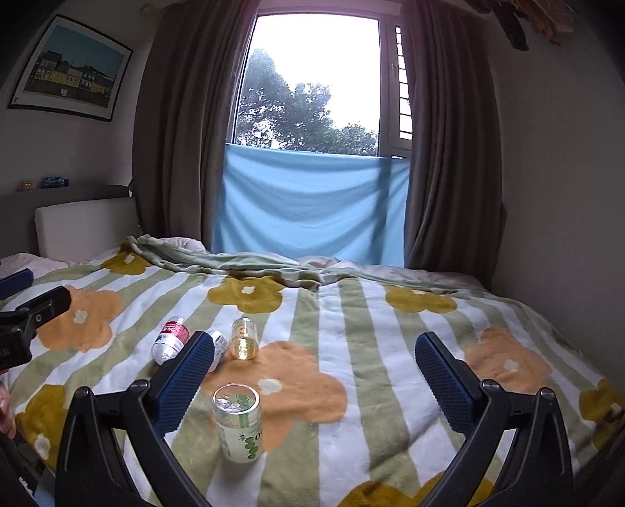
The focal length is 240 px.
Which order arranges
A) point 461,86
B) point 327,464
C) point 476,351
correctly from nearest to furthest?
point 327,464 < point 476,351 < point 461,86

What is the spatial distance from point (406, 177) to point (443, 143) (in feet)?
0.988

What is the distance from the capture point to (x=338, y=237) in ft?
4.324

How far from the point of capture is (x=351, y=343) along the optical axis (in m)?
0.545

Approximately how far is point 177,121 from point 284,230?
877 millimetres

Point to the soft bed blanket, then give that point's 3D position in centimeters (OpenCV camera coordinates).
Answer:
(351, 335), at (9.5, 16.8, 57.1)

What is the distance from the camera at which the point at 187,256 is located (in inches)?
34.26

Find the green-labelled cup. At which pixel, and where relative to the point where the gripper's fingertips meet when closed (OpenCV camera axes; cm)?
[237, 427], offset (-8.8, 14.7, 9.1)

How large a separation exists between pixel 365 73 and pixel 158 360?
1.651m

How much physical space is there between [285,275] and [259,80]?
1.207 metres

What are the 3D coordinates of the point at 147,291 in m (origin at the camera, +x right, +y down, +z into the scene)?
(-0.520, 0.077, 0.623)

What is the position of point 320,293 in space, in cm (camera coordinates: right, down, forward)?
(2.4, 8.7, 79.7)

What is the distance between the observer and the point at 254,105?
45.15 inches

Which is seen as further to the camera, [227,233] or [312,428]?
[227,233]

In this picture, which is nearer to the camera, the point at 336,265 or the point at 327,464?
the point at 327,464

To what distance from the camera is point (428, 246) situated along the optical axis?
1116 millimetres

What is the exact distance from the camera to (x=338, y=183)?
1245 mm

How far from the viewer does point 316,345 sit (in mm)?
533

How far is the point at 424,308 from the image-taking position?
0.656 meters
